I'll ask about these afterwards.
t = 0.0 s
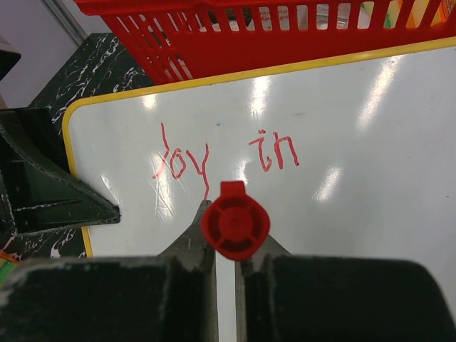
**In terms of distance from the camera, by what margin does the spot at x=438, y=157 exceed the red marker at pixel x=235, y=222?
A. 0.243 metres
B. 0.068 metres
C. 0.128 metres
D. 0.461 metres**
C

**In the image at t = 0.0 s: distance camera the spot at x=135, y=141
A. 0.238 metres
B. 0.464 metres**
A

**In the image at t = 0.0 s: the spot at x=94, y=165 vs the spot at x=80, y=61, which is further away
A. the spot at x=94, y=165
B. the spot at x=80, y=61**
B

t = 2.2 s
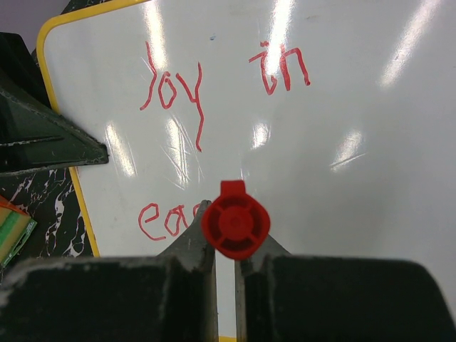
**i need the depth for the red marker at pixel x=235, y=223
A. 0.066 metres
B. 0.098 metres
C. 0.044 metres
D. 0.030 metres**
A

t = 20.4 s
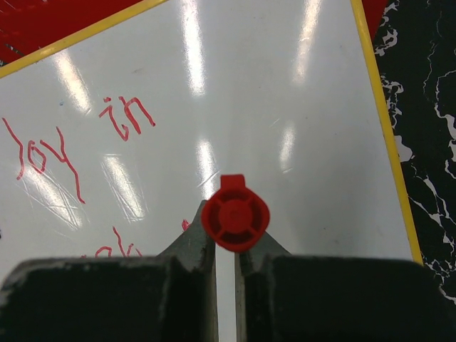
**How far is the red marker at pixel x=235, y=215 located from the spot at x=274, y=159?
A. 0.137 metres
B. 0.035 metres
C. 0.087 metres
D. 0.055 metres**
A

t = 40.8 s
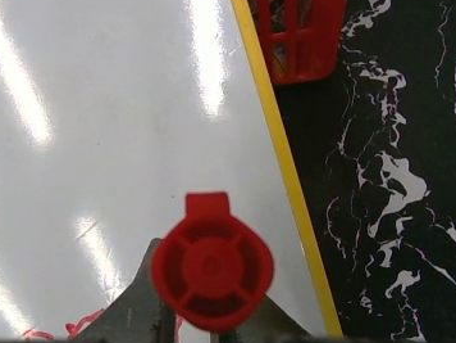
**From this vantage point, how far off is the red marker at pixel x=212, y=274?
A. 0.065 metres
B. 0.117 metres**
A

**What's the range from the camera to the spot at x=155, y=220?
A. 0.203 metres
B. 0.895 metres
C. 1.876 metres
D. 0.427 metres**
A

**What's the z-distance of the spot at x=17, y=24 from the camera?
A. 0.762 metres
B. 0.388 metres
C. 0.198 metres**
C

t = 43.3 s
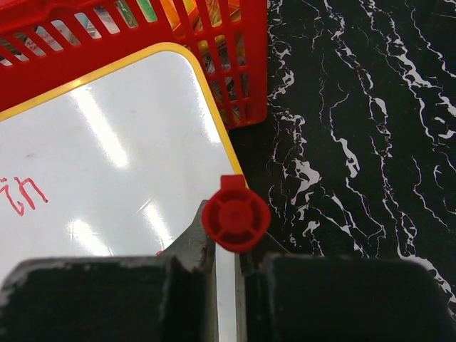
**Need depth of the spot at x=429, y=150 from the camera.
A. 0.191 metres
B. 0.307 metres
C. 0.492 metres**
B

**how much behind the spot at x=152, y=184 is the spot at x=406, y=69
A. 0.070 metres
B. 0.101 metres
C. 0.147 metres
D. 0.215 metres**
C

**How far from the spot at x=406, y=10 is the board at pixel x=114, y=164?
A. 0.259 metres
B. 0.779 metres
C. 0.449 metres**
C

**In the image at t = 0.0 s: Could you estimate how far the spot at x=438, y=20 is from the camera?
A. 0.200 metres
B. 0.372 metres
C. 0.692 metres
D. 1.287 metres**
A

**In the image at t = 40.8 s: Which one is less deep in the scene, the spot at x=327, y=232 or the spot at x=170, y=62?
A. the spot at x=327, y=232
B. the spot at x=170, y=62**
B

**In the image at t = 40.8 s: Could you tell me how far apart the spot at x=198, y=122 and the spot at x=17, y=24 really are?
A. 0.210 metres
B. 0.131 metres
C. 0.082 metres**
C

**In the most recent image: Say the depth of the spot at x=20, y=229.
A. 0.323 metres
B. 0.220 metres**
B

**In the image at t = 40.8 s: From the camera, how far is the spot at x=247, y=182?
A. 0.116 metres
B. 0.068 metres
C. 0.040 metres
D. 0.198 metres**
D

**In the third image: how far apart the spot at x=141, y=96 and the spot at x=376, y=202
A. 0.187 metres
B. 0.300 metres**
A

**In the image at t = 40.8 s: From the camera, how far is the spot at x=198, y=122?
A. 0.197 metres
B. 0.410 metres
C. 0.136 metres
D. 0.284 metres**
A

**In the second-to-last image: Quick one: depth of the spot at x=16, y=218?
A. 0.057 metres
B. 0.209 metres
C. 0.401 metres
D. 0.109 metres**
B

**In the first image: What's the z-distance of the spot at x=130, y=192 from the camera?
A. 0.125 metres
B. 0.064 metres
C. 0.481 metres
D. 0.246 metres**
D

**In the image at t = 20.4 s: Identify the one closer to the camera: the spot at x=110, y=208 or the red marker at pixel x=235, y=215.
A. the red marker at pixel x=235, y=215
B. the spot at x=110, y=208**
A

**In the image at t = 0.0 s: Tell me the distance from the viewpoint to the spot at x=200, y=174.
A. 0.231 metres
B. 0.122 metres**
A

